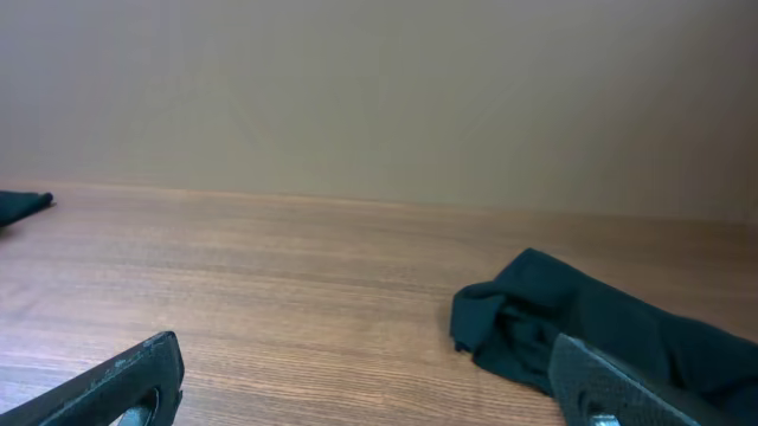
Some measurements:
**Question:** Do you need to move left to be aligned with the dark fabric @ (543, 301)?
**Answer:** No.

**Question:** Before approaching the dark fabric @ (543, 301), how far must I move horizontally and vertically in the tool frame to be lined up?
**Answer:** 14.4 cm to the right / 13.8 cm down.

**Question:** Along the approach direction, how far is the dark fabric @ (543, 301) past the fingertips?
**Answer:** ~20.0 cm.

